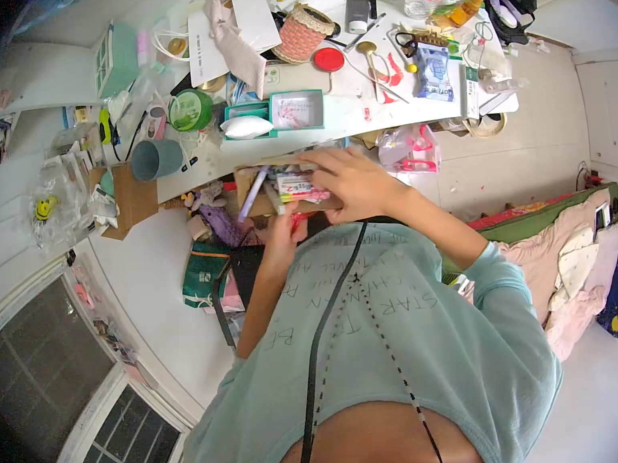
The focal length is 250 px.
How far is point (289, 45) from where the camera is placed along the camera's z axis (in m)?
0.366

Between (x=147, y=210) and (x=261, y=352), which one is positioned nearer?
(x=261, y=352)

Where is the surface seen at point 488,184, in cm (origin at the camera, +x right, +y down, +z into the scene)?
(95.9, -26.1, 105.8)

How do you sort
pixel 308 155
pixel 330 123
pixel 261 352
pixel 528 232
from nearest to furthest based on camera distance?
pixel 261 352, pixel 308 155, pixel 330 123, pixel 528 232

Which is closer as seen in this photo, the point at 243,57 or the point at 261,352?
the point at 261,352

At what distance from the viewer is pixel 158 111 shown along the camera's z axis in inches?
19.28

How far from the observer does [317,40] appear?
1.189 feet

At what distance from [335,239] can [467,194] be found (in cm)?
106.5

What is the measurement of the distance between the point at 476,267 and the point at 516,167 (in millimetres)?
1267

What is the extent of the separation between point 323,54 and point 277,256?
426mm

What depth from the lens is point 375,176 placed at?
30.5cm

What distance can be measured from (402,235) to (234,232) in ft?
3.223

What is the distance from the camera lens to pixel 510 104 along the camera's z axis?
1.276 feet

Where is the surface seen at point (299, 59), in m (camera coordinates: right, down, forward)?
(-0.025, -0.339, 0.400)

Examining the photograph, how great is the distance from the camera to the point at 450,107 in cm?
43.0

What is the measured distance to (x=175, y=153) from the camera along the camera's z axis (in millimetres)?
533

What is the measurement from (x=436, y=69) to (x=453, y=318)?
18.84 inches

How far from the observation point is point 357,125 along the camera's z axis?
48.2 centimetres

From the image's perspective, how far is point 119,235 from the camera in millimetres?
460

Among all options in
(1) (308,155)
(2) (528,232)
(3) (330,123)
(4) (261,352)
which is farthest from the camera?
(2) (528,232)

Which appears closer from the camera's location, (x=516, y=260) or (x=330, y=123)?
(x=330, y=123)

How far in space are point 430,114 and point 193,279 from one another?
3.598 ft

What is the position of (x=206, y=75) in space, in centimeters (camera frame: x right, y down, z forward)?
(-21.8, -32.2, 40.5)
